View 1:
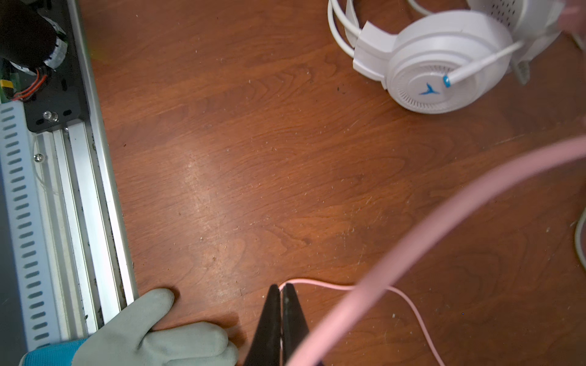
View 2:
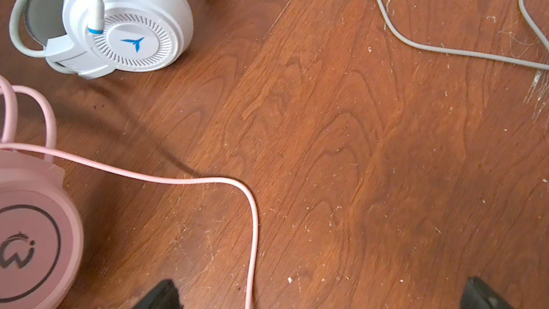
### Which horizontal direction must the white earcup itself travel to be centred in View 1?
left

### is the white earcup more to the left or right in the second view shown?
left

